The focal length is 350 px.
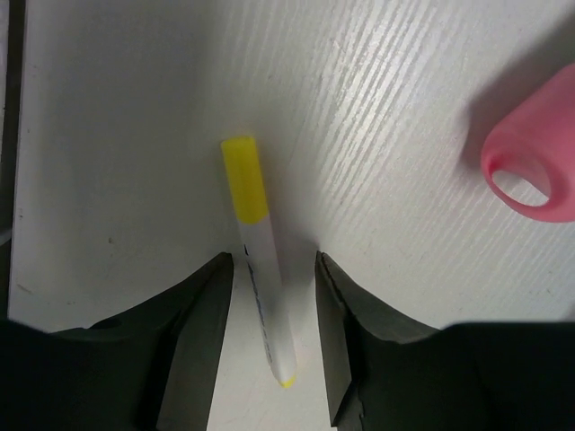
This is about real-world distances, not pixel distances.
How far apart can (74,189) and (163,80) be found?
0.054 metres

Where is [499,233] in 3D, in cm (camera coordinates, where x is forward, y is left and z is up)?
(15.4, -9.3, -0.5)

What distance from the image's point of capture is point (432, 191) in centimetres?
14.3

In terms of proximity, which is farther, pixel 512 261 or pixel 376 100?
pixel 512 261

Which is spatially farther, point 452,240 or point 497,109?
point 452,240

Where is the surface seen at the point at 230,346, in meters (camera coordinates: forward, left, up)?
(0.172, 0.028, -0.061)

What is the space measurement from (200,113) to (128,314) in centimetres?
7.3

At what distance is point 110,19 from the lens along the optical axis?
10.9cm

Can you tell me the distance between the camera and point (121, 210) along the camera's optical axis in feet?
0.450

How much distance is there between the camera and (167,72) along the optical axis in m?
0.117

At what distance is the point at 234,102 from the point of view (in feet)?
0.402

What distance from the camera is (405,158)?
13.6cm

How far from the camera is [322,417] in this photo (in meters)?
0.201

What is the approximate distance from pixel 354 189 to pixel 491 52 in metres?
0.067

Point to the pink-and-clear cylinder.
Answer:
(530, 175)

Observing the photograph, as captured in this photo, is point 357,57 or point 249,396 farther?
point 249,396

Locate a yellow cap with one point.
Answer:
(244, 180)

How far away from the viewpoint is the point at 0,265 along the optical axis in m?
0.143

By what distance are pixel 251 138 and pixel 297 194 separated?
0.029 meters
